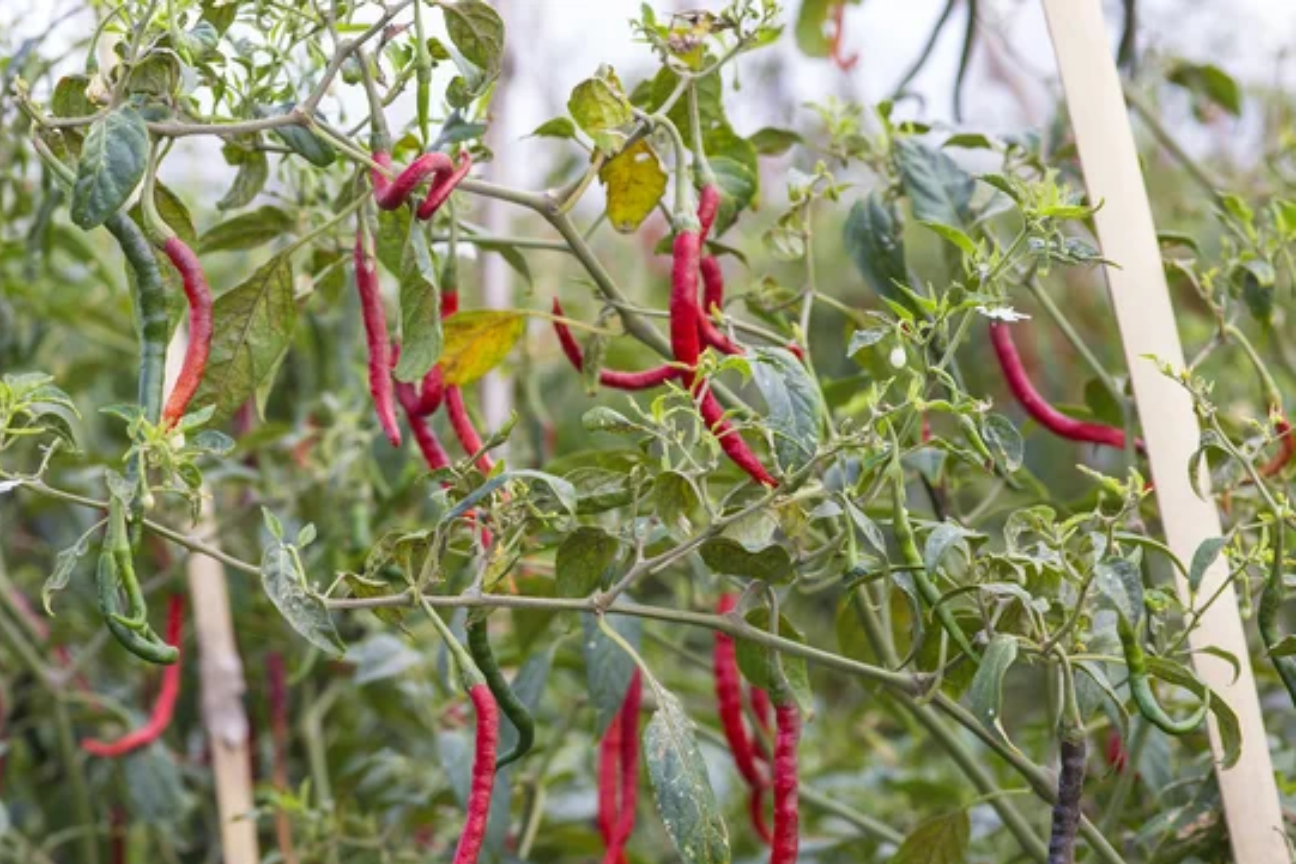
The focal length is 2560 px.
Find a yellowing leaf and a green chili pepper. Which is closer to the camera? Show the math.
Yellowing leaf: pixel (633, 185), depth ≈ 97.1 cm
Green chili pepper: pixel (921, 568), depth ≈ 86.2 cm
Compare the depths: 86.2 < 97.1
Answer: green chili pepper
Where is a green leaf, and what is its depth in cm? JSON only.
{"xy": [683, 791], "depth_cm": 89.3}
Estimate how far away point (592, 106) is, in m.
0.947
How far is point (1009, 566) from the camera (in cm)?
92.3
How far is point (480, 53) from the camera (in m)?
0.923
